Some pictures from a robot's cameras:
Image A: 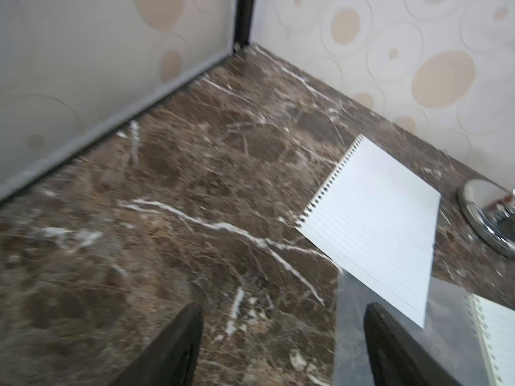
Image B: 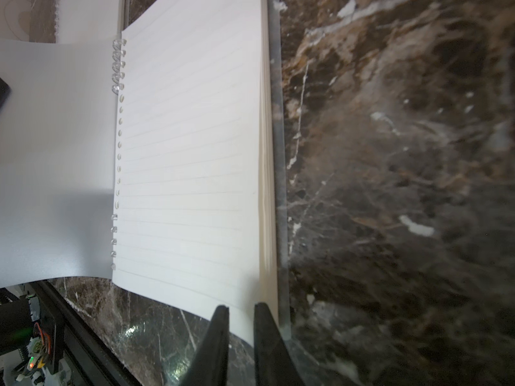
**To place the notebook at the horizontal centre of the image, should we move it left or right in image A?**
left

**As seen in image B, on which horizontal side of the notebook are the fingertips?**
right

